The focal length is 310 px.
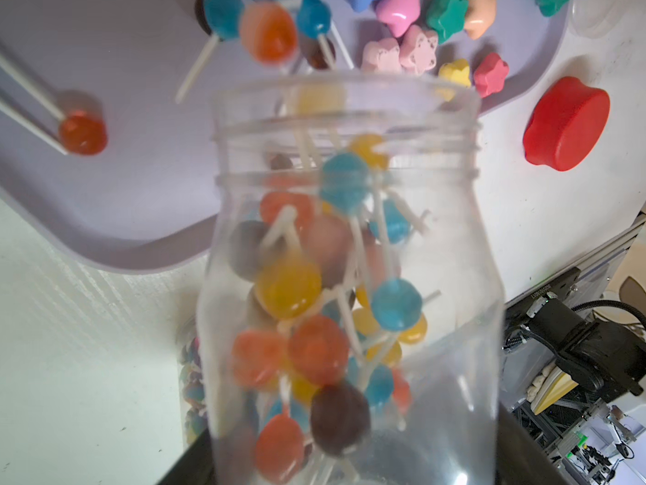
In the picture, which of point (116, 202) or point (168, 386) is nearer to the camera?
point (116, 202)

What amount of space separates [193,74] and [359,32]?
79mm

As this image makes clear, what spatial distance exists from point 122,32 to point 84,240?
0.086 meters

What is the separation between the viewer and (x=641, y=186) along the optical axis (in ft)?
1.345

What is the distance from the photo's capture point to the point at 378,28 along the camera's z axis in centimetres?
15.1

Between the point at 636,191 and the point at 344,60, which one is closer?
the point at 344,60

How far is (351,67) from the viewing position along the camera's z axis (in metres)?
0.157

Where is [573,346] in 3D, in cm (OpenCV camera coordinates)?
(34.2, 13.3, 37.8)

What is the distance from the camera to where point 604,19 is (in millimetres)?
210

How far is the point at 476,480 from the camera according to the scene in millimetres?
60

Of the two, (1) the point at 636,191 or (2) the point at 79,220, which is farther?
(1) the point at 636,191

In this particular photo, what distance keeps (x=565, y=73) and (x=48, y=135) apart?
0.330 meters

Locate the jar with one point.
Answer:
[350, 292]

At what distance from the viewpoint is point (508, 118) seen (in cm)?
22.7

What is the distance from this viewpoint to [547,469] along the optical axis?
6.1 centimetres

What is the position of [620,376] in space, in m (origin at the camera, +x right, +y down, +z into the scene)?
(0.365, 0.154, 0.335)

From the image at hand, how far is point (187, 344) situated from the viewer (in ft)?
0.689

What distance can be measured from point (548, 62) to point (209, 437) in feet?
0.902
